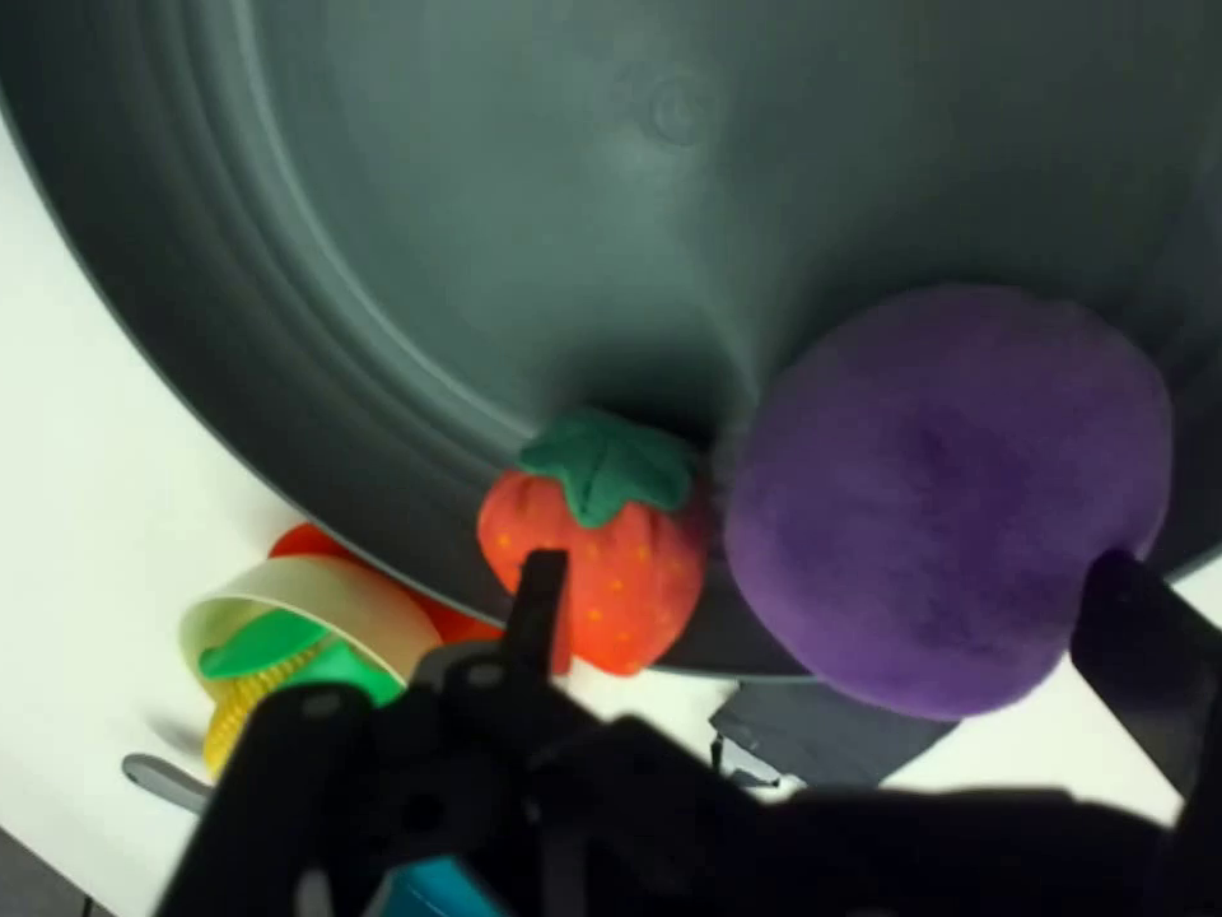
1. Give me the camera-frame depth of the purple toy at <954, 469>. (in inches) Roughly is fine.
6 inches
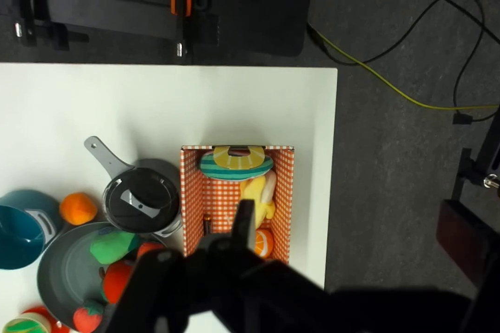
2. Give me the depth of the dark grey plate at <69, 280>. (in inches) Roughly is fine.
26 inches
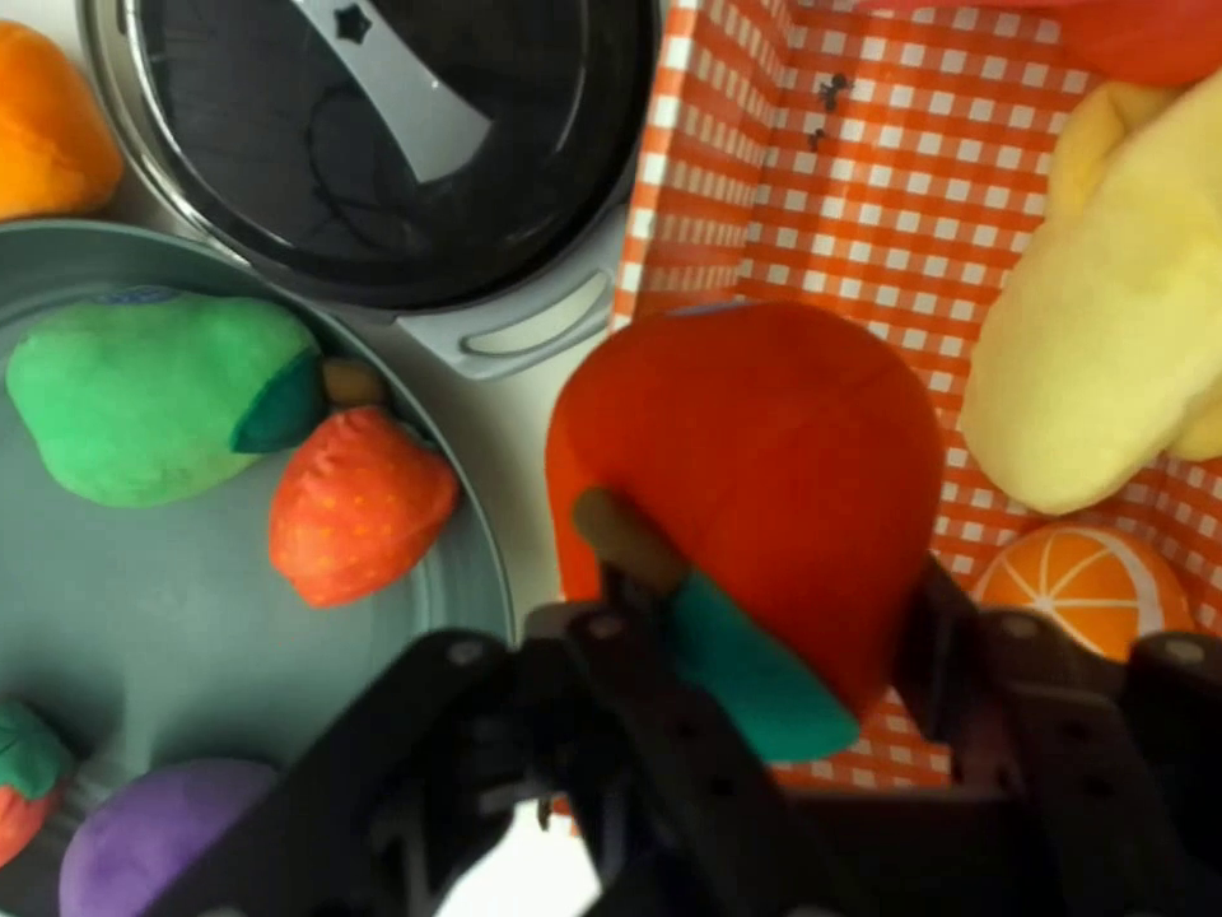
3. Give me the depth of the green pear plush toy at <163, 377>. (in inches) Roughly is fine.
10 inches
